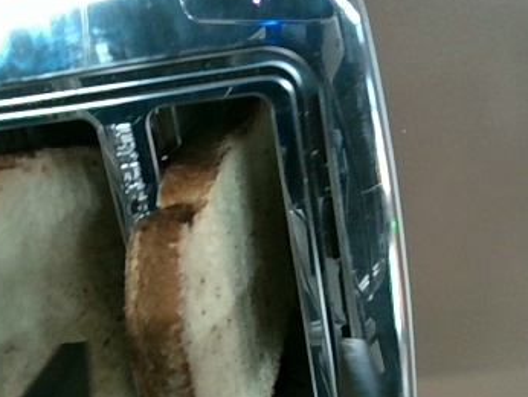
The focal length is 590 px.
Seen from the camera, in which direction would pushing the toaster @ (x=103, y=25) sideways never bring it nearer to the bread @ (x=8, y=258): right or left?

Right.

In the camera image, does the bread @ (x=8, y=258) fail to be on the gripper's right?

Yes.

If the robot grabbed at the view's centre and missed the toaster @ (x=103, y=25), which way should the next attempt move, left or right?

Left.

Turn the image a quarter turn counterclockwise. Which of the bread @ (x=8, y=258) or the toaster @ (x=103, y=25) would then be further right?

The bread.

